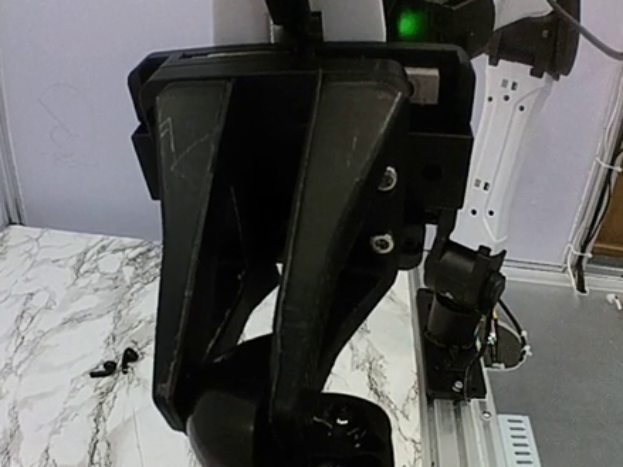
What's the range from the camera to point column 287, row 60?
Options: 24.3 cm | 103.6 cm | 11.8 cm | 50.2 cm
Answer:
11.8 cm
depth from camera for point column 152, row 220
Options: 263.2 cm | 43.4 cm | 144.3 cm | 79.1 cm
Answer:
79.1 cm
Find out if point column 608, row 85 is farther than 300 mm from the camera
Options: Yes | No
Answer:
Yes
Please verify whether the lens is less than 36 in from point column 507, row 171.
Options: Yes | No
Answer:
Yes
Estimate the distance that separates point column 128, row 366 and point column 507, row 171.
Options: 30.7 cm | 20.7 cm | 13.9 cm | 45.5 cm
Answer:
45.5 cm
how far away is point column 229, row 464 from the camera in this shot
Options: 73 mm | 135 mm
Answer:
73 mm
